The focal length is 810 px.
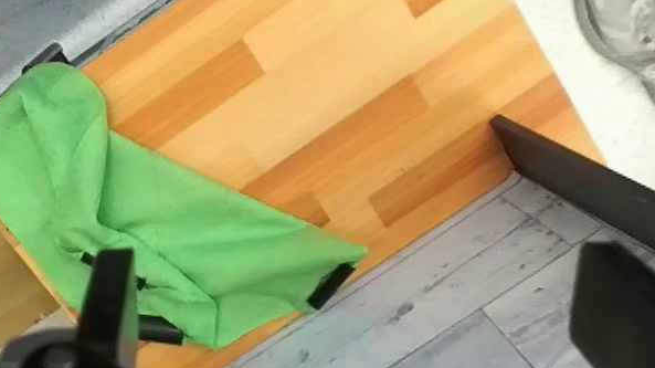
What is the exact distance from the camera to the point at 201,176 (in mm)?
569

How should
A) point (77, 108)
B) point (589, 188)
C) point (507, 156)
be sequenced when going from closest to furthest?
1. point (589, 188)
2. point (77, 108)
3. point (507, 156)

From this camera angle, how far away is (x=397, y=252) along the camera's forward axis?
0.619 m

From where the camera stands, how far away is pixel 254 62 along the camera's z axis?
0.568m

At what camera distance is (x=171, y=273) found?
582 millimetres

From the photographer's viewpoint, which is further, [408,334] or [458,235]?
[458,235]

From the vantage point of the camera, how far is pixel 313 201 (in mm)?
599

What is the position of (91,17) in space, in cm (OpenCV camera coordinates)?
(-32.7, -23.2, 109.2)

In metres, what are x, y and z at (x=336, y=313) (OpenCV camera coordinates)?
(0.005, 0.095, 0.600)

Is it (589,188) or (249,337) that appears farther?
(249,337)

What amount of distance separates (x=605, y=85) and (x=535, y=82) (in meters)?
0.675

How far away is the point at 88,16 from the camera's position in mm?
1091

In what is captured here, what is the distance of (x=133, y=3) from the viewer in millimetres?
1098

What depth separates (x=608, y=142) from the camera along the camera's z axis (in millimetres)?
1250

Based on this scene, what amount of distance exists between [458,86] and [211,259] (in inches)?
8.51

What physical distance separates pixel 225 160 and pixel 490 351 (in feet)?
0.756

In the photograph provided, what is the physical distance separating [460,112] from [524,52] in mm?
60

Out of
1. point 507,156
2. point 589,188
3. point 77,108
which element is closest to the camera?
point 589,188

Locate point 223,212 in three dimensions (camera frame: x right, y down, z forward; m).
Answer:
(-0.075, 0.021, 0.579)

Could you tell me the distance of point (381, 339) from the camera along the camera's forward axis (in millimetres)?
536

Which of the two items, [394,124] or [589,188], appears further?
[394,124]

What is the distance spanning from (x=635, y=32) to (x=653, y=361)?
3.531 ft

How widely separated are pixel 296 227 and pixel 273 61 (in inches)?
4.76
